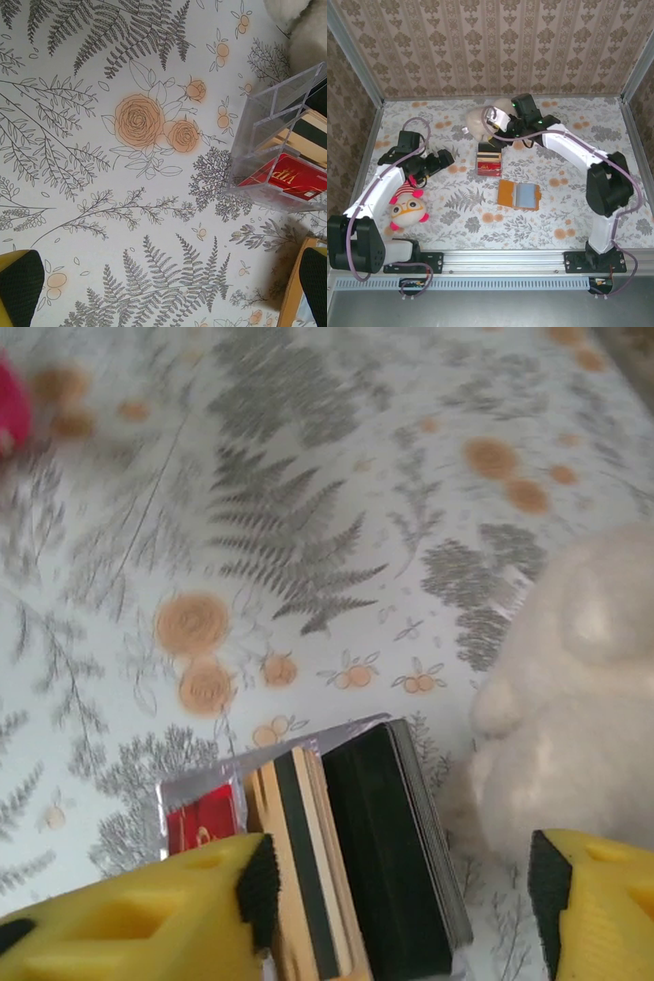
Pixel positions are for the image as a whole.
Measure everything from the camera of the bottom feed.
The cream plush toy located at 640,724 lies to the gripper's right.
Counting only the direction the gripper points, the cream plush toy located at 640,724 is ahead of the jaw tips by 8.2 centimeters.
